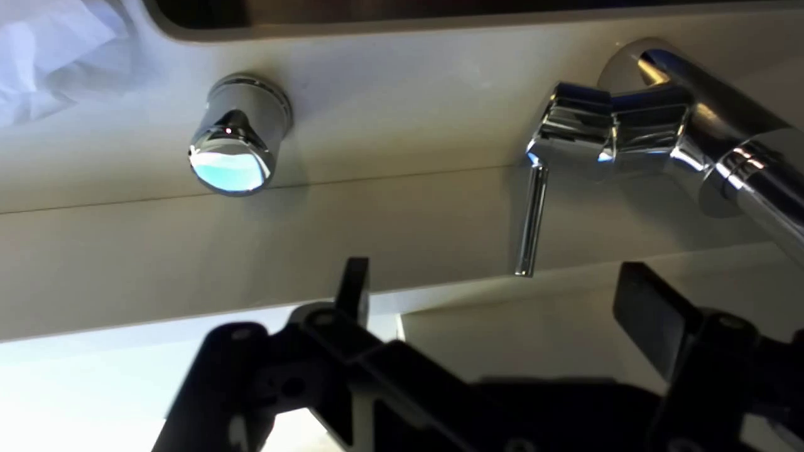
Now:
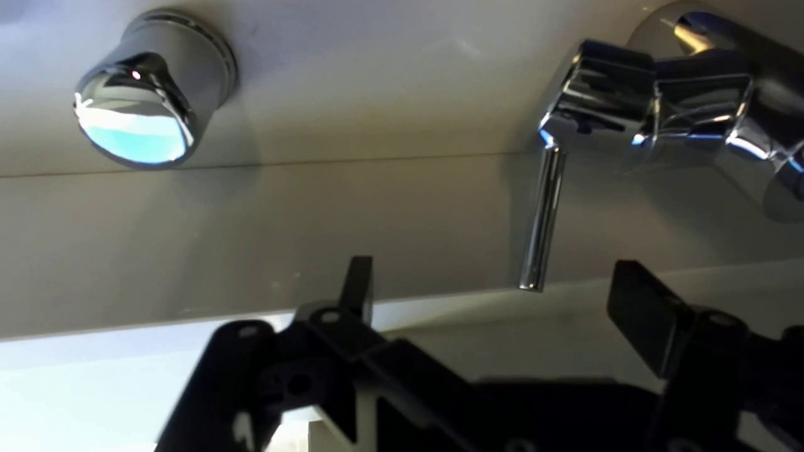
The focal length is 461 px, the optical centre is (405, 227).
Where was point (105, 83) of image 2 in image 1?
[209, 137]
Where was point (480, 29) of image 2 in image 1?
[480, 71]
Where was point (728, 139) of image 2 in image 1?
[672, 153]
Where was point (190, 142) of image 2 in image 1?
[266, 174]
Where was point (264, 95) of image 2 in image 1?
[312, 130]
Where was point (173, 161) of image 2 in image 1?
[254, 189]
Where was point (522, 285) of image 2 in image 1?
[517, 272]
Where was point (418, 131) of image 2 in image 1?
[434, 152]
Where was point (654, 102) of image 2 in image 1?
[613, 128]
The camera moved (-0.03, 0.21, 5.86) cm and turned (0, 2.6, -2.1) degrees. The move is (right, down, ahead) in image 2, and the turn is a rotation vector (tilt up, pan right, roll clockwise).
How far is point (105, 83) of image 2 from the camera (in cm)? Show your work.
Match in image 1: (209, 137)
Lens distortion: small
With the camera's turn undone = (209, 137) rotated by (0, -2.6, 2.1) degrees = (187, 127)
Shift in x = 187 − 105 = 82 px
Pixels from centre = 187 − 405 = -218 px
Depth = (focal length × move right − pixels from centre × move ahead) / shift = (461 × (-0.03) − (-218) × 5.86) / 82 = (-13.83 − (-1277.48)) / 82 = 1263.65 / 82 = 15.4 cm
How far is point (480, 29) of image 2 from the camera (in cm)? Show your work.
Match in image 1: (480, 71)
Lens distortion: small
With the camera's turn undone = (480, 71) rotated by (0, -2.6, 2.1) degrees = (464, 74)
Shift in y = 74 − 29 = 45 px
Pixels from centre = 74 − 227 = -153 px
Depth = (focal length × move down − pixels from centre × move ahead) / shift = (461 × 0.21 − (-153) × 5.86) / 45 = (96.81 − (-896.58)) / 45 = 993.39 / 45 = 22.1 cm
